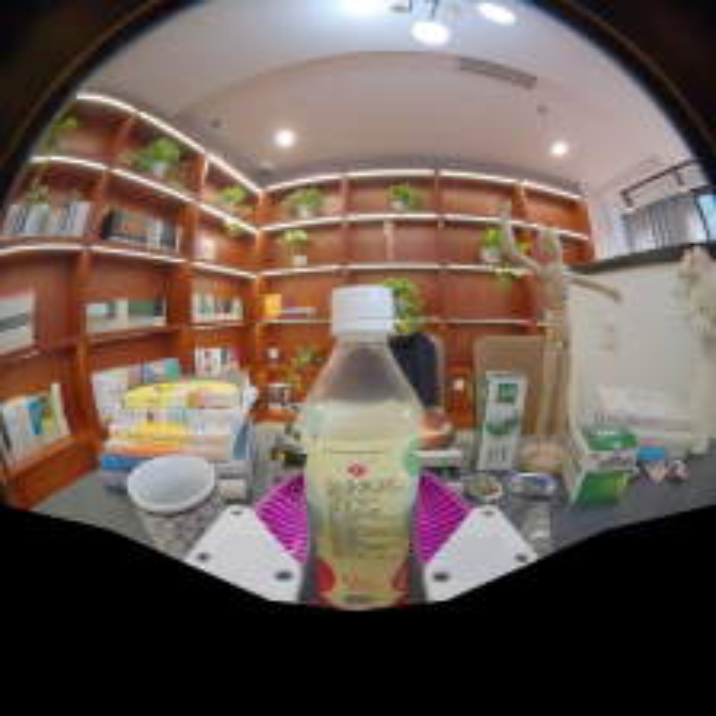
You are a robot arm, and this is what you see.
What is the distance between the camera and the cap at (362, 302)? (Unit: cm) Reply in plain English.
The cap at (362, 302) sits 10.7 centimetres from the camera.

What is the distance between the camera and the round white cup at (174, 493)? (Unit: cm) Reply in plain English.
The round white cup at (174, 493) sits 17.8 centimetres from the camera.

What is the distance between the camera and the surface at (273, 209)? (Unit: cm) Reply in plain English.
The surface at (273, 209) sits 236.0 centimetres from the camera.

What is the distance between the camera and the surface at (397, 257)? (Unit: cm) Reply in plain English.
The surface at (397, 257) sits 225.8 centimetres from the camera.

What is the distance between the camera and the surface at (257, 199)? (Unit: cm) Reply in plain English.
The surface at (257, 199) sits 226.0 centimetres from the camera.

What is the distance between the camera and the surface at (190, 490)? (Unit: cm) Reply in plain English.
The surface at (190, 490) sits 18.7 centimetres from the camera.

